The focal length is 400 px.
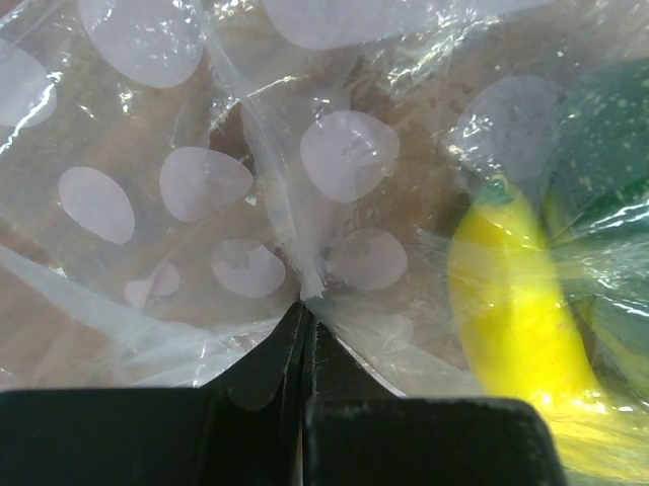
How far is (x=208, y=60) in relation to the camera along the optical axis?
9.4 centimetres

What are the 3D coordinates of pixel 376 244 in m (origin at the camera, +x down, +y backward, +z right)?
(-0.001, -0.122, 0.014)

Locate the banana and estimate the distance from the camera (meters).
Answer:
(511,295), 0.113 meters

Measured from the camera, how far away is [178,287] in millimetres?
150

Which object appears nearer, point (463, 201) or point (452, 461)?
point (452, 461)

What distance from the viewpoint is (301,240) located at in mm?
126

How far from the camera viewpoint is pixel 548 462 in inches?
1.21

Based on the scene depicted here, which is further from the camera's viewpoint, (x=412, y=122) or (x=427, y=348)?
(x=427, y=348)

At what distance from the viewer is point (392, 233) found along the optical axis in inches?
4.69

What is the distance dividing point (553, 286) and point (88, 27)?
135 mm

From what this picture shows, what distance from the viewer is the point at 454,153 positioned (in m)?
0.101

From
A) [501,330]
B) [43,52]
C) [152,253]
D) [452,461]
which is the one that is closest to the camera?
[452,461]

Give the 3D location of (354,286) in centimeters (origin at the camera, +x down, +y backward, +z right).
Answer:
(1.4, -13.5, 0.8)

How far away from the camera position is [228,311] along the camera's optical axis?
0.500 feet

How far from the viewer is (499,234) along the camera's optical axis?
0.107m

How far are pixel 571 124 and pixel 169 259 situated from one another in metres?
0.129

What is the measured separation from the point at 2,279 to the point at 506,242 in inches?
7.24

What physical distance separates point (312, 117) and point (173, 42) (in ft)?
0.120
